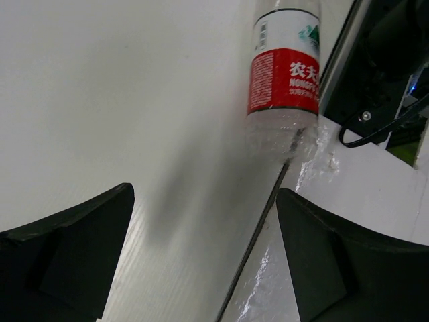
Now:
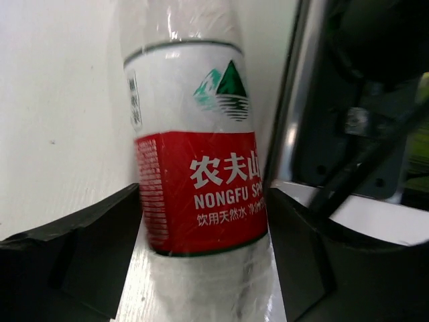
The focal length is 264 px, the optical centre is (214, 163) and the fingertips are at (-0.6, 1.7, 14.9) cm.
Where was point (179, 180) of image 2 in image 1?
[283, 71]
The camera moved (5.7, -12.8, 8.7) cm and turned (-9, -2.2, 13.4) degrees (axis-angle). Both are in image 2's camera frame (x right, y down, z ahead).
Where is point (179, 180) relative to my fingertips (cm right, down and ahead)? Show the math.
Match in image 1: (283, 71)
Lens distortion: small
With the camera's turn undone = (283, 71) rotated by (9, 2.2, -13.4) degrees = (269, 4)
Disparity in y = 4 − 180 = -176 px
Pixels from centre = 4 − 163 = -159 px
Depth = (focal length × move down − pixels from centre × move ahead) / disparity = (264 × (-12.8) − (-159) × 8.7) / (-176) = (-3379.2 − (-1383.3)) / (-176) = -1995.9 / (-176) = 11.3 cm
Right of the camera = (x − centre x) × depth / focal length = (179 − 214) × 11.3 / 264 = -1.5 cm
Down from the camera = (y − centre y) × depth / focal length = (180 − 163) × 11.3 / 264 = 0.7 cm
Offset = (right, down, depth) − fingertips = (-1.5, 0.7, 11.3) − (-0.6, 1.7, 14.9) = (-0.9, -1.0, -3.6) cm
Between the fingers? no
